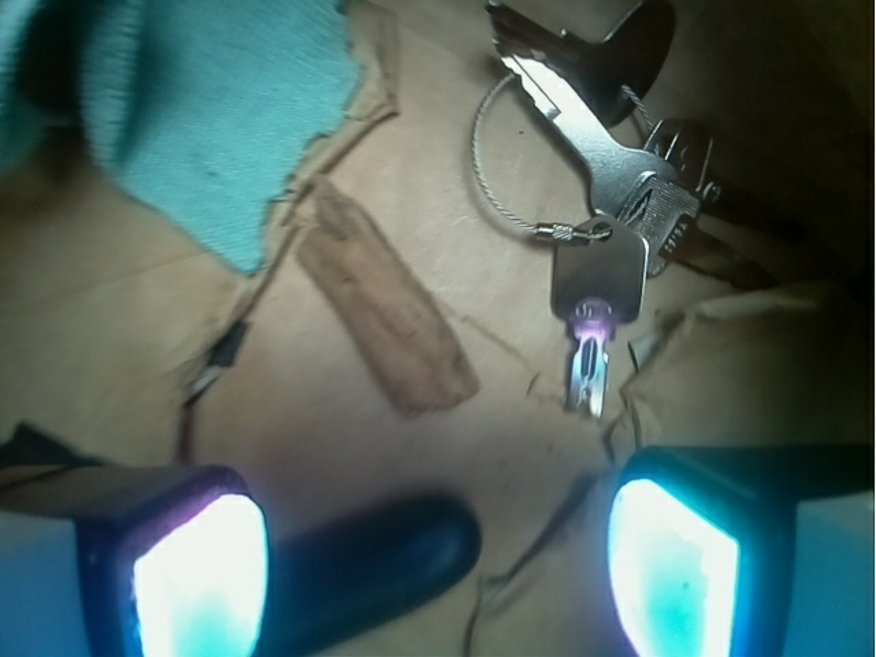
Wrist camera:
measured depth of the wood chip: 11.4 cm
grip width for the wood chip: 2.2 cm
depth reading for the keys: 11.8 cm
the wood chip tip-to-tip length: 6.3 cm
